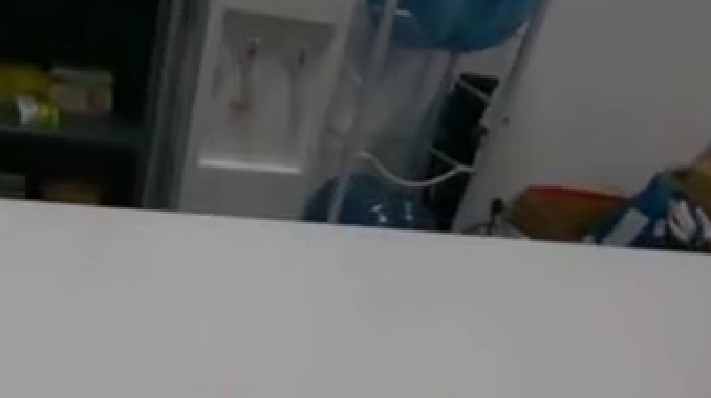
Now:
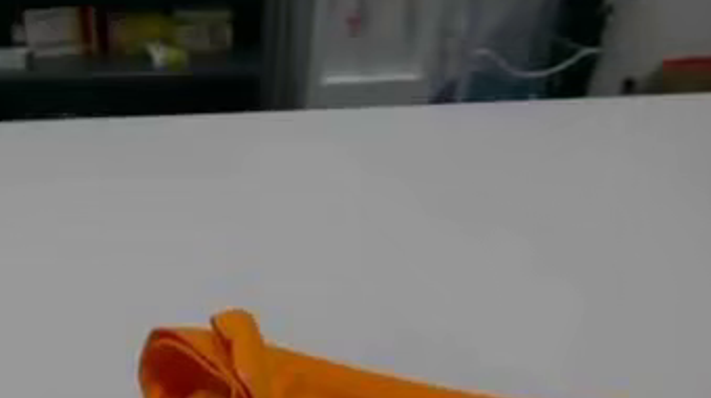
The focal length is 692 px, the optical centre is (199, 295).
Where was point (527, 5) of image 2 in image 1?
[409, 115]
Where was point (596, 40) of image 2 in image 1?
[470, 159]
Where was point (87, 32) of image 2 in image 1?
out of view
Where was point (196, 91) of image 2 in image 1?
[68, 153]
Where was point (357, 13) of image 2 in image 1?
[241, 98]
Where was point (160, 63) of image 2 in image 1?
[28, 119]
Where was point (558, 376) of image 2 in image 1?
out of view
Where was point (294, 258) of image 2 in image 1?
out of view
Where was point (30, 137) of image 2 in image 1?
out of view
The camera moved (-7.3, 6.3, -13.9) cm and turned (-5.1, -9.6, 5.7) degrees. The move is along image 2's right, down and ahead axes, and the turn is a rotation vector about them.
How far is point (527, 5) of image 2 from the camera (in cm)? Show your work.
Same point in image 1: (409, 115)
Lens distortion: small
Corrected for the turn = (409, 115) rotated by (5.1, 9.6, -5.7) degrees = (528, 4)
Disparity in x = 528 − 527 = 1 px, too small to triangulate
Depth by eye ≈ 188.2 cm
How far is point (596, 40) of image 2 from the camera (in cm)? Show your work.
Same point in image 1: (470, 159)
Lens distortion: small
Corrected for the turn = (470, 159) rotated by (5.1, 9.6, -5.7) degrees = (603, 43)
Disparity in x = 603 − 596 = 7 px, too small to triangulate
Depth by eye ≈ 165.1 cm
